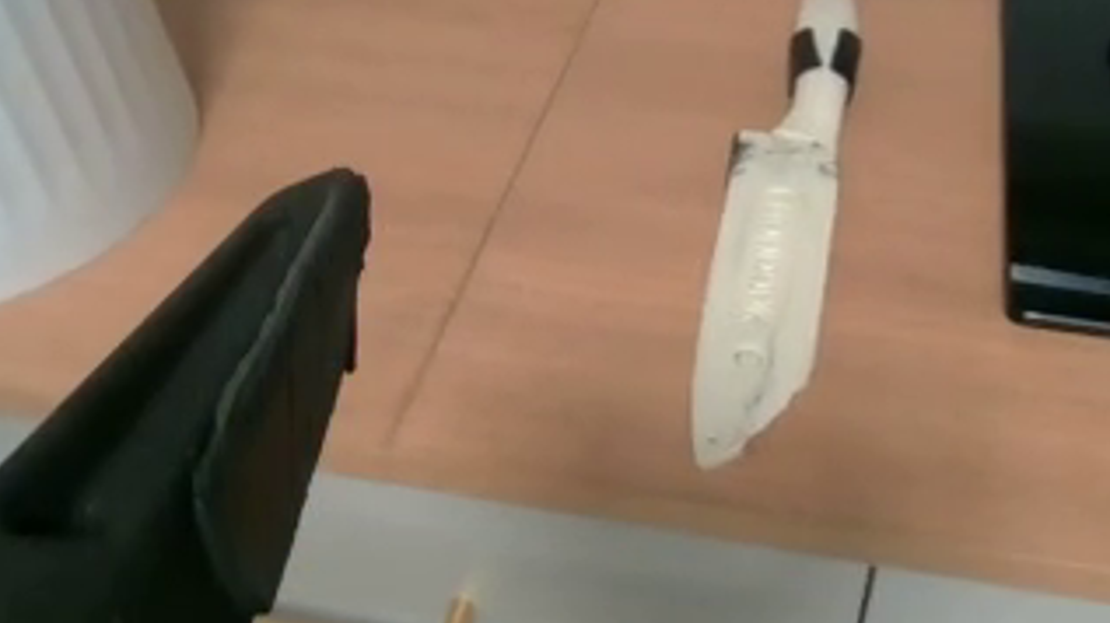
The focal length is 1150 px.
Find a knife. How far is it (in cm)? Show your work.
Position in the image: (772, 243)
Opposite edges: (723, 215), (833, 232)
Span in the image = √((833 − 723)² + (232 − 215)²) = 111 px
Actual span ≈ 4.0 cm
Distance from the camera = focal length × actual span ÷ span in the image = 1150 × 4.0 ÷ 111 = 41.4 cm
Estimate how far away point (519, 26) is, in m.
0.514
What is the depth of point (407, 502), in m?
0.358
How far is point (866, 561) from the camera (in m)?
0.344
